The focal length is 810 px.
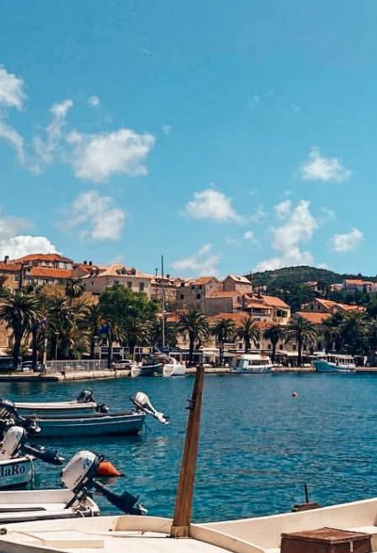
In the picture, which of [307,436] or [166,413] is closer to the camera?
[307,436]

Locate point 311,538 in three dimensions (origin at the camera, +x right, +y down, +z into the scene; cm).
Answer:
(213, 453, 1394)

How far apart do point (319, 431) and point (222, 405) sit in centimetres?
2047

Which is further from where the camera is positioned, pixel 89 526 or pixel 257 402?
pixel 257 402

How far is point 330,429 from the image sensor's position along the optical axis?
5399 cm

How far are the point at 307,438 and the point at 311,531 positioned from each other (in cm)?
3363

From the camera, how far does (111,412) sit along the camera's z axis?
50597mm

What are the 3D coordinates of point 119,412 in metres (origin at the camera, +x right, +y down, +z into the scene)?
(-4.15, 8.25, 49.08)

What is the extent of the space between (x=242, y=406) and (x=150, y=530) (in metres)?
58.4

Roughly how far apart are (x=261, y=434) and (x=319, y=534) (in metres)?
35.9

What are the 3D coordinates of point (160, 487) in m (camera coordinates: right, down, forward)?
(-1.02, 7.87, 30.39)

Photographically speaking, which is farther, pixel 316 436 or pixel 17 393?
pixel 17 393

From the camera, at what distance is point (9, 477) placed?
80.4 feet

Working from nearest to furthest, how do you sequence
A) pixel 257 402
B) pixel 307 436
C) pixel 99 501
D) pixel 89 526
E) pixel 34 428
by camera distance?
pixel 89 526 < pixel 99 501 < pixel 34 428 < pixel 307 436 < pixel 257 402

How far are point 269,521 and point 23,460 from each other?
1157 cm

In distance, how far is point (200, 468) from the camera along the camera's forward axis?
35158 millimetres

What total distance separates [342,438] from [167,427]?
1167 centimetres

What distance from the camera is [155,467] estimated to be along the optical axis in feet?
117

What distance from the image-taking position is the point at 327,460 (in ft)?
127

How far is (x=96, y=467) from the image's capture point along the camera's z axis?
19121mm

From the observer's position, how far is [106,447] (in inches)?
1686

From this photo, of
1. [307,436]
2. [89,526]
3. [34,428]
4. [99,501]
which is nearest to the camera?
[89,526]

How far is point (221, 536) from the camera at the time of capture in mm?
13527
